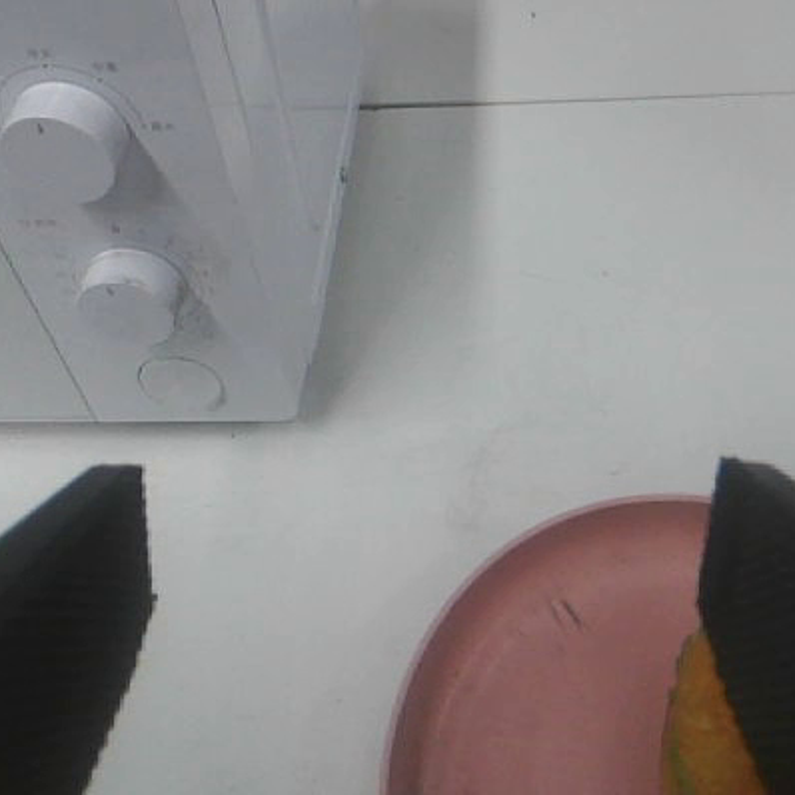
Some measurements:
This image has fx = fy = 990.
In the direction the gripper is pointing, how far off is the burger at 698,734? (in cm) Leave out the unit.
11.7
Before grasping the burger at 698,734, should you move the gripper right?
yes
